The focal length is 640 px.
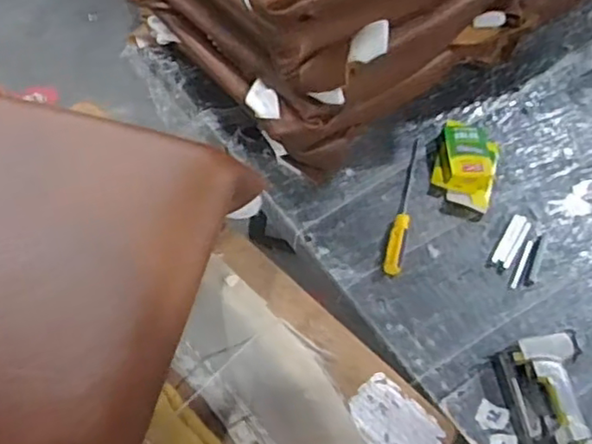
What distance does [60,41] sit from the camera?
2282 millimetres

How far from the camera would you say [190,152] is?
67.8 centimetres

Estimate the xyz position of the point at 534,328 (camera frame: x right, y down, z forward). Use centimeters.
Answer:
(37.7, 18.0, 109.1)

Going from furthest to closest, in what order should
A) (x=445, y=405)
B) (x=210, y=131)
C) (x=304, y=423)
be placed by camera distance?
(x=210, y=131) > (x=445, y=405) > (x=304, y=423)

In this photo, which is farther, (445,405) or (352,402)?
(445,405)

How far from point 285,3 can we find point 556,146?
0.682 metres

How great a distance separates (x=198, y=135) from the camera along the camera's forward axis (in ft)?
4.068

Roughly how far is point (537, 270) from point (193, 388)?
2.315 feet

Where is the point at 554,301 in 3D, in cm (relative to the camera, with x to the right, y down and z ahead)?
(41.6, 13.8, 112.1)

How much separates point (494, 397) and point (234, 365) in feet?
1.746

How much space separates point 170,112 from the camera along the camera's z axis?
1297 millimetres

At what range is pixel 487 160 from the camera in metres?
1.222

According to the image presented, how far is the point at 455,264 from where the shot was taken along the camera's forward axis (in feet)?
3.715

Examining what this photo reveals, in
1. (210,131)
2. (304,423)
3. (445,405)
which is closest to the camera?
(304,423)

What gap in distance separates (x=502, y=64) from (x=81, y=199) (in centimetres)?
92.8

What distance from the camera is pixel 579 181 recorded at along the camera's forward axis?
125.6 centimetres

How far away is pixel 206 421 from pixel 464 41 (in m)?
0.789

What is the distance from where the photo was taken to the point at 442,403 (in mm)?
1013

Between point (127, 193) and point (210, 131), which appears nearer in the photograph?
point (127, 193)

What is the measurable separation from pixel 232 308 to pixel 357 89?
1.485 feet

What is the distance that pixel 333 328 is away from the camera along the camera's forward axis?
0.727 m

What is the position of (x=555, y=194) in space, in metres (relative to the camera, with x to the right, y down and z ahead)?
(0.452, -0.041, 1.234)
